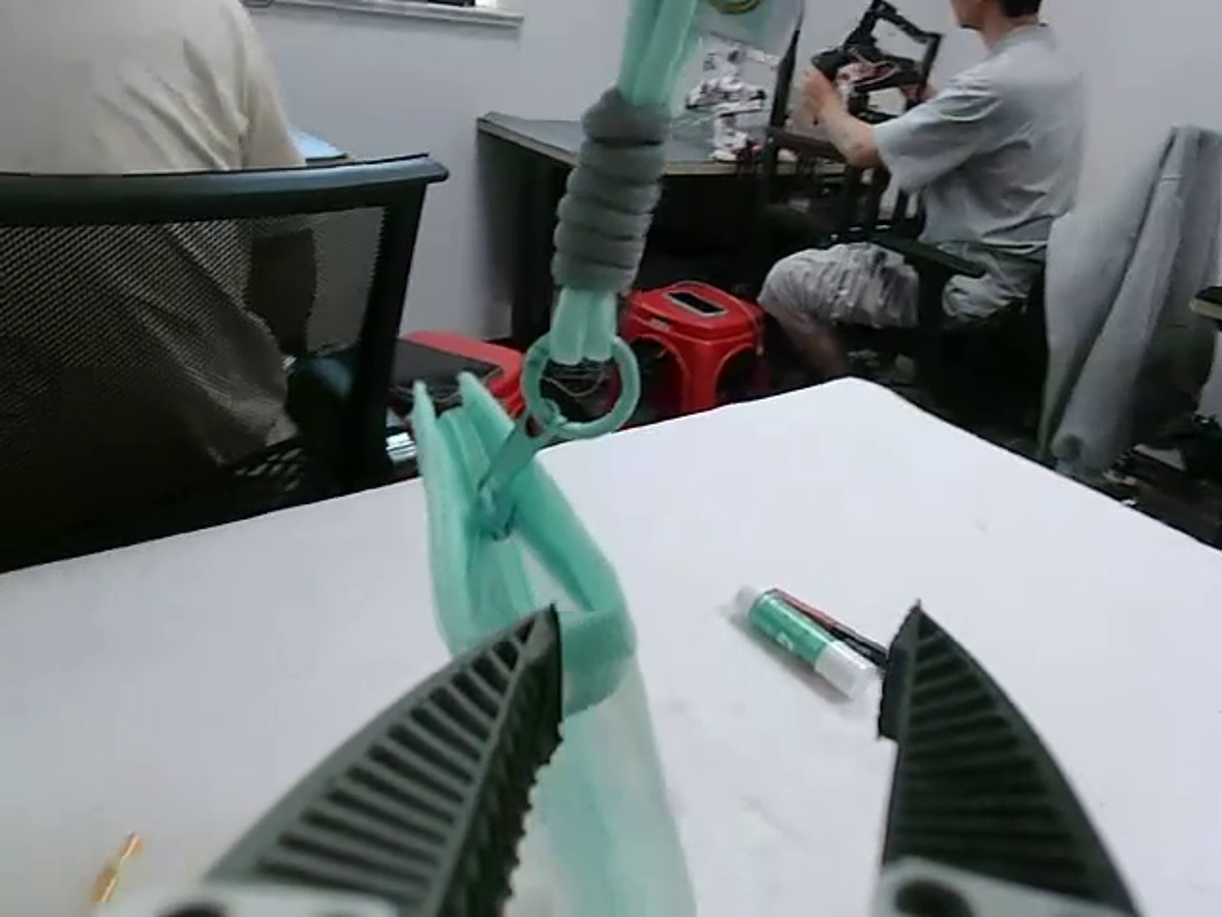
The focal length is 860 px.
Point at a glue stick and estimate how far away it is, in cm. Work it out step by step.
Location: (770, 616)
Edges: (740, 589), (861, 685)
Size in pixels = sqrt((861 - 740)^2 + (685 - 589)^2) = 154 px
Actual size: about 8.5 cm
Distance = focal length * actual size / size in pixels = 860 * 8.5 / 154 = 47.5 cm
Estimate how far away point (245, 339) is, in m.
0.64
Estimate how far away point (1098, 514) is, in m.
0.61
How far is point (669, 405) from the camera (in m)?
2.37
